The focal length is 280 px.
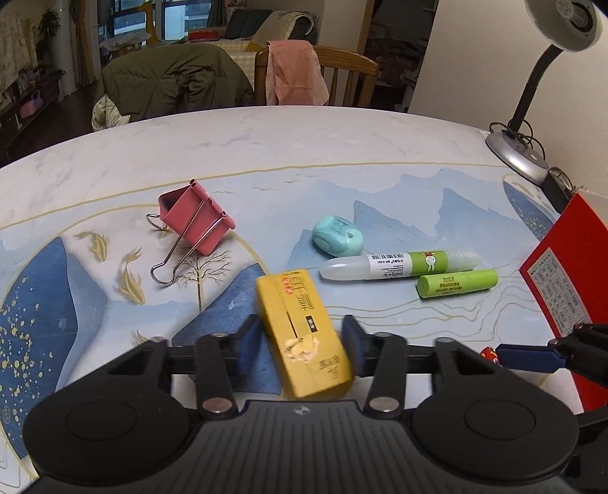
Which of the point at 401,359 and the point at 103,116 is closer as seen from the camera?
the point at 401,359

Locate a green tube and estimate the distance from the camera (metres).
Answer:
(458, 283), 0.193 metres

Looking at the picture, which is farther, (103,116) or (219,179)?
(103,116)

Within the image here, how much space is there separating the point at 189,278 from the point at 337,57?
992 mm

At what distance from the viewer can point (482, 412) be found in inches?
1.89

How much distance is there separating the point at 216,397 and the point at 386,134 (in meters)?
0.417

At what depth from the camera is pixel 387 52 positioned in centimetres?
291.4

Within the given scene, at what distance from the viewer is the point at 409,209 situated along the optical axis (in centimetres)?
26.9

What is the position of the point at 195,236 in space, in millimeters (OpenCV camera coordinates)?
(-71, -11, 184)

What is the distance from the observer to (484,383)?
57mm

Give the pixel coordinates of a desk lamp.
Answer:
[516, 151]

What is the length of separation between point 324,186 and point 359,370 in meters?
0.204

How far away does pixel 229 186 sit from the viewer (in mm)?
257

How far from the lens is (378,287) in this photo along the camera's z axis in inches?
7.91

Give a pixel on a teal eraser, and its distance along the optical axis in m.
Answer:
[338,235], 0.203 m

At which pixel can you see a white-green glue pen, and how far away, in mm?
(399, 264), 196 mm

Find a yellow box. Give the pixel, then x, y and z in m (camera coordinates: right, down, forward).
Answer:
(304, 334), at (0.002, 0.039, 0.136)

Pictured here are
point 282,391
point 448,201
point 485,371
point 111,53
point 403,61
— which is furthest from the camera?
point 403,61

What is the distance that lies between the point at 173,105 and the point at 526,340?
1.139m

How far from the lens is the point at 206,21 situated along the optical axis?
308.8 cm

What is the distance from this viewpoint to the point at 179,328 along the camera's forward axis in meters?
0.162

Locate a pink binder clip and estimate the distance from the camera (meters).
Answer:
(193, 224), 0.178 meters

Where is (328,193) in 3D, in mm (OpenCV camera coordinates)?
(26, -56, 266)
